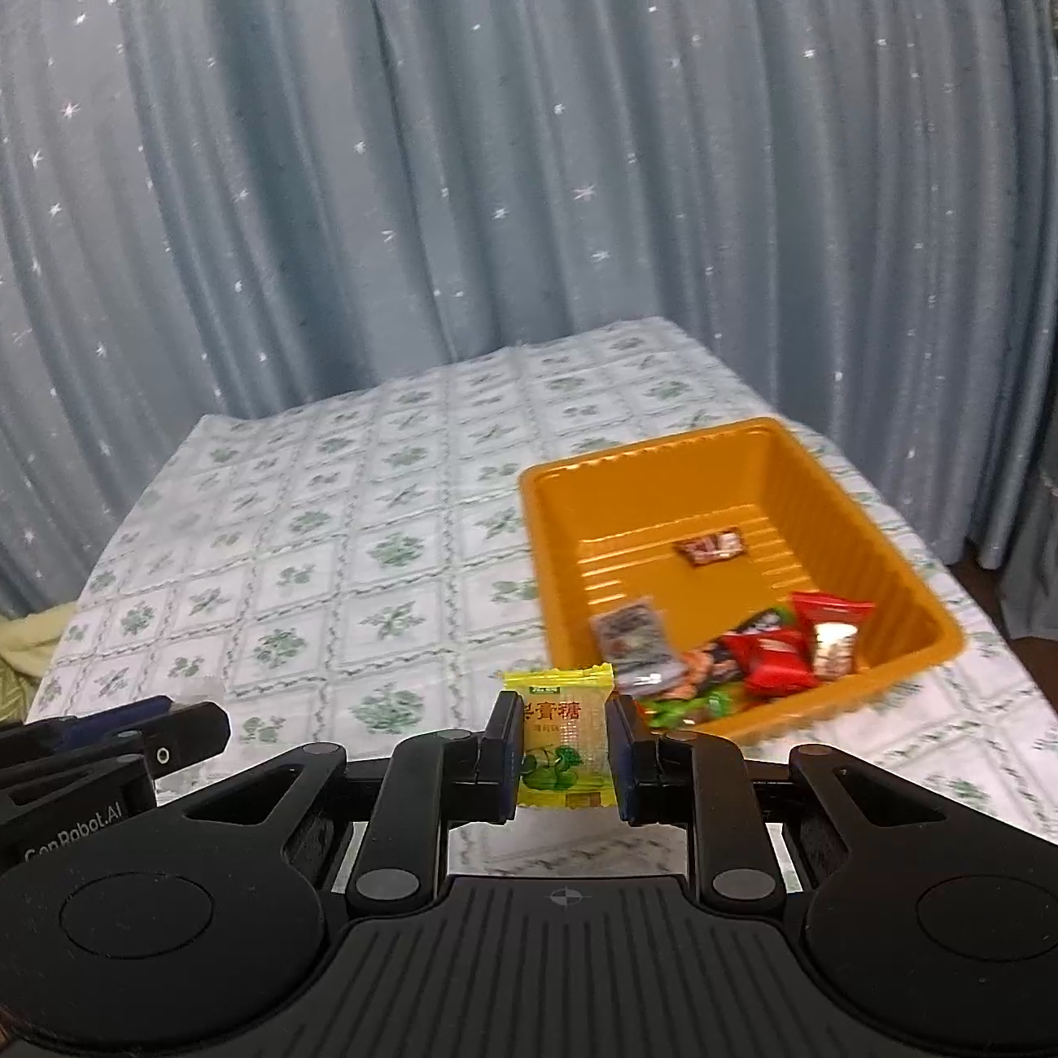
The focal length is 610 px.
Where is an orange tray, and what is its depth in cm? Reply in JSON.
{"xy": [820, 529], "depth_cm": 40.3}
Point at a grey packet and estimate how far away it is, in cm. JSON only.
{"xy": [636, 636], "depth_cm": 36.6}
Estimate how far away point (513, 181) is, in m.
0.797
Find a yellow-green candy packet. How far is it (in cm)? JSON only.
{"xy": [564, 736], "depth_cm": 13.8}
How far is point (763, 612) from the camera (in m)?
0.382
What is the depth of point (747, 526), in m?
0.476
